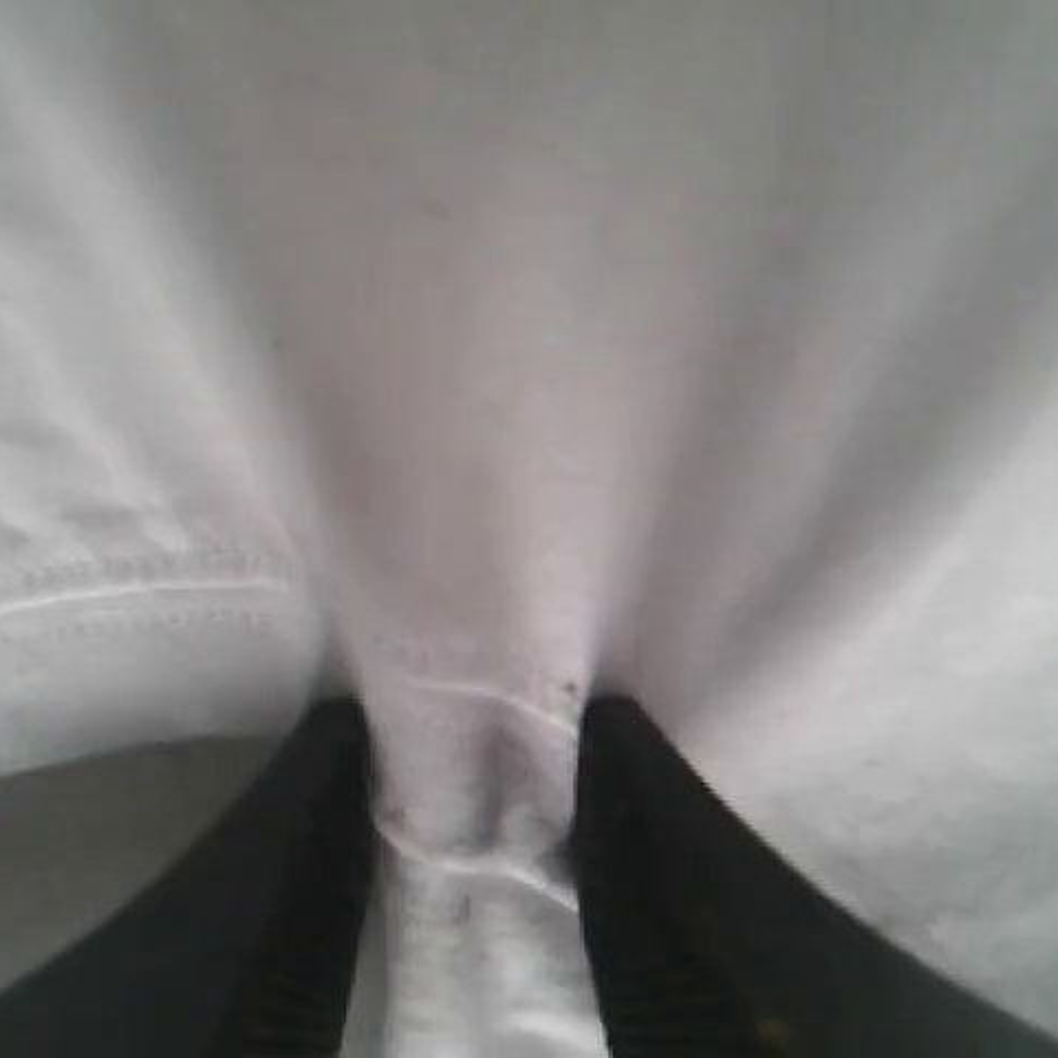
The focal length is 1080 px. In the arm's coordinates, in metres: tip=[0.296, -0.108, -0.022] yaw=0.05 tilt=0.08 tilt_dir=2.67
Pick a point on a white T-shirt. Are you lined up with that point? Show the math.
White T-shirt: pixel (479, 362)
Spot straight below the gripper: (465, 758)
Gap right in the picture ≈ 0.000 m
Gap up in the picture ≈ 0.046 m
Picture right, in the arm's axes = (cos(yaw), sin(yaw)) = (cos(0.05), sin(0.05)) = (0.999, 0.050)
Picture up, in the arm's axes = (-sin(yaw), cos(yaw)) = (-0.050, 0.999)
Move = gap right * picture right + gap up * picture up = 0.000 * (0.999, 0.050) + 0.046 * (-0.050, 0.999) = (-0.002, 0.046) m
Goal = tip + move = (0.296, -0.108) + (-0.002, 0.046) = (0.294, -0.062) m
Distance to move = sqrt((-0.002)^2 + 0.046^2) = 0.046 m
Lined up (within 0.02 m)? 0.046 >= 0.02, so no
